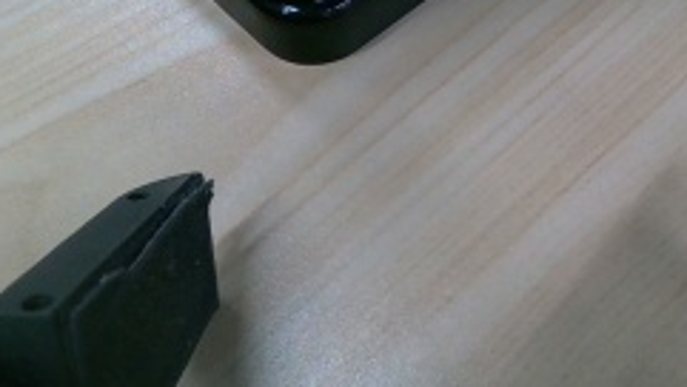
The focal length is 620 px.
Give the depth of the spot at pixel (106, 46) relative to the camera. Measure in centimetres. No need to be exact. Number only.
13
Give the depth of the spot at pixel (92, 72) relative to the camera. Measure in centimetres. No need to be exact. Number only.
13
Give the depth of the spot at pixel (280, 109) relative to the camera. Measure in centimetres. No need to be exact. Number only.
12
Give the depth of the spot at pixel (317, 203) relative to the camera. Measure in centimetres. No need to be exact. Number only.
11
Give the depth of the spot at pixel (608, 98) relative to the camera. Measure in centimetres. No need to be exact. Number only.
11
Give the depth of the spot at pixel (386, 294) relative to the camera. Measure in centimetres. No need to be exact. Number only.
10
